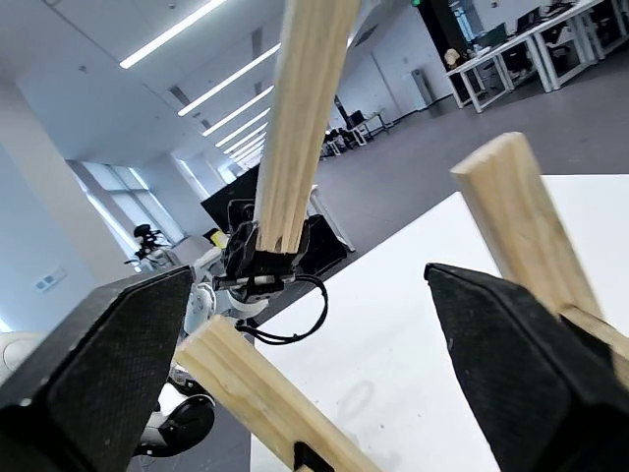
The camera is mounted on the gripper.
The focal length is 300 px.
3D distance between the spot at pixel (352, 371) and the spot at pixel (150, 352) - 42.1 centimetres
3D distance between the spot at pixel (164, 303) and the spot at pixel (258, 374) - 15.9 centimetres
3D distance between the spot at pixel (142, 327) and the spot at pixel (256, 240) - 22.9 centimetres
